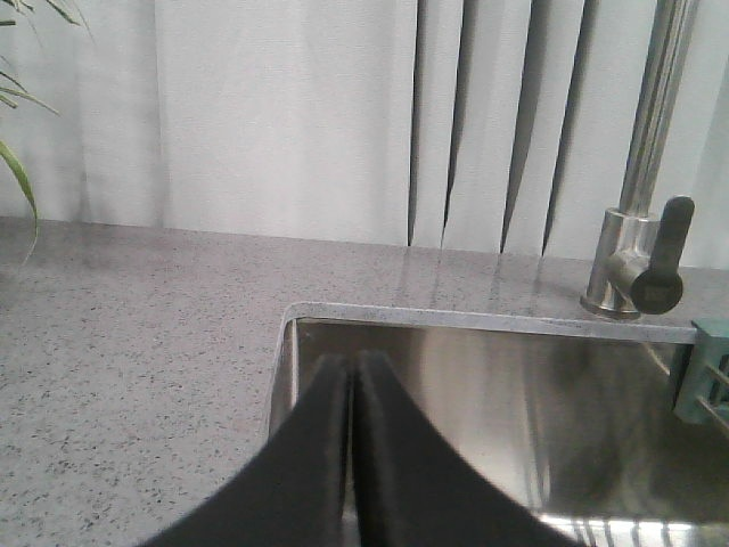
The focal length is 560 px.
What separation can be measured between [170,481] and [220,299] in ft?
0.699

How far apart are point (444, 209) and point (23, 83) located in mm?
465

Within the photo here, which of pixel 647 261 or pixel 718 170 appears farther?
pixel 718 170

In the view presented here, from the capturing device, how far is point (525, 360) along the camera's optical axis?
492mm

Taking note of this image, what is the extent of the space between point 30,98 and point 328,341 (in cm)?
38.1

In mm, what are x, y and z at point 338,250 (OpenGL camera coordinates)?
(-10, -1, -613)

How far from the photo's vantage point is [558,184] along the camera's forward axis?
2.041ft

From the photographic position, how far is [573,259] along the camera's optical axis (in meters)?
0.646

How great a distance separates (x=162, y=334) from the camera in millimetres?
406

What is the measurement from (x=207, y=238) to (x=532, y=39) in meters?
0.397

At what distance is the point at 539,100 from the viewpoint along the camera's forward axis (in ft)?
1.934

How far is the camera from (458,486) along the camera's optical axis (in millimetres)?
70

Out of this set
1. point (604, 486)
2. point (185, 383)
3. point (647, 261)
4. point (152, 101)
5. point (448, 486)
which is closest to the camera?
point (448, 486)

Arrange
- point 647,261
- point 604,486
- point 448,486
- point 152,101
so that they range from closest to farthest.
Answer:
point 448,486, point 647,261, point 604,486, point 152,101

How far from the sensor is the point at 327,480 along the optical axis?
0.071 meters

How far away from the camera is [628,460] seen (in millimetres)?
522

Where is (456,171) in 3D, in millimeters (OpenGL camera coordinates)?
(119, 86, -619)

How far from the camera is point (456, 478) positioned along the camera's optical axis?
7.2 cm

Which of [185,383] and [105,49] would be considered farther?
[105,49]

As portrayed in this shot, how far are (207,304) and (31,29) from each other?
35.2 centimetres

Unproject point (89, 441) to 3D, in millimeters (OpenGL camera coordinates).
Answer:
(-133, -100, -292)

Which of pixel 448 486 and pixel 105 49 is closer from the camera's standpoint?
pixel 448 486

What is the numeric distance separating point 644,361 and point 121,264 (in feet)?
1.565
